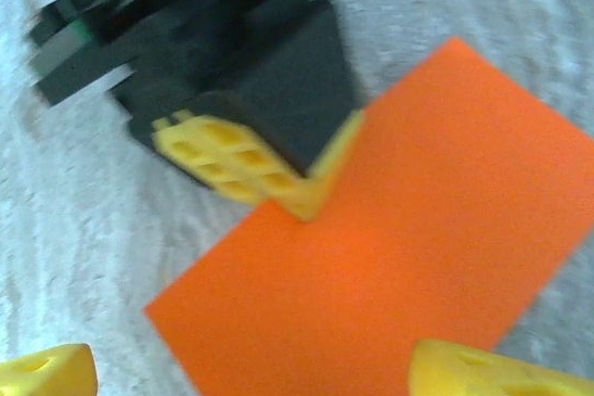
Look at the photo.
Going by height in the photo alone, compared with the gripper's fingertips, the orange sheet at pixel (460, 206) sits higher.
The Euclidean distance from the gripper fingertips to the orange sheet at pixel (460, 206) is 12.4 cm.
